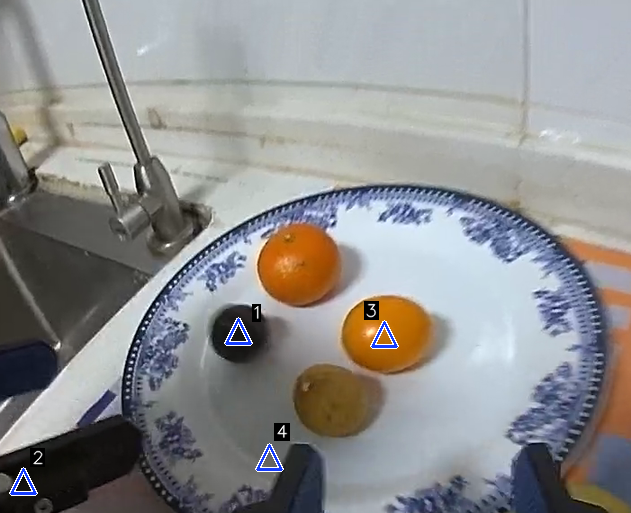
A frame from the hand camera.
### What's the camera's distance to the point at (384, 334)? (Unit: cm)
21.6 cm.

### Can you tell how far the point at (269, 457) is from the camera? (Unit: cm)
20.7 cm.

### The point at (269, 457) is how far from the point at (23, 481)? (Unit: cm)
11.4 cm.

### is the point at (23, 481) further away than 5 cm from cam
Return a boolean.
True

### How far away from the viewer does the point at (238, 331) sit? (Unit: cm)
24.7 cm.

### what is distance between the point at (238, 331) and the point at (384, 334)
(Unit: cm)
6.9 cm.

